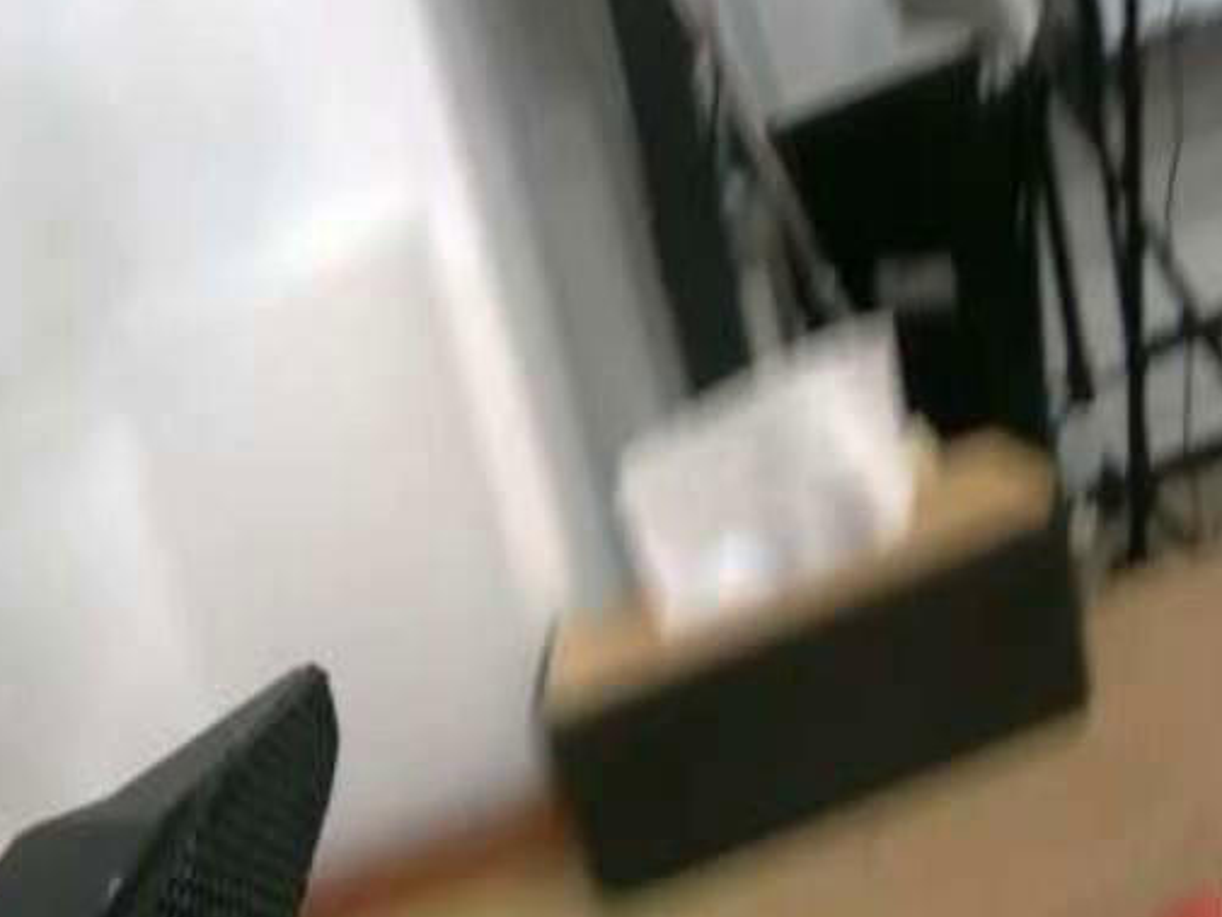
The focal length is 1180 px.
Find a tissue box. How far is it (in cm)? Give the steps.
Pixel: (698, 739)
Opposite edges: (554, 766), (1069, 554)
Apparent size = sqrt((1069 - 554)**2 + (766 - 554)**2) = 557 px
Physical size ~ 23.4 cm
Depth = focal length * physical size / apparent size = 1180 * 23.4 / 557 = 49.6 cm
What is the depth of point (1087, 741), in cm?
53.6
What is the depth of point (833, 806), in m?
0.530
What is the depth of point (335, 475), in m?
0.563
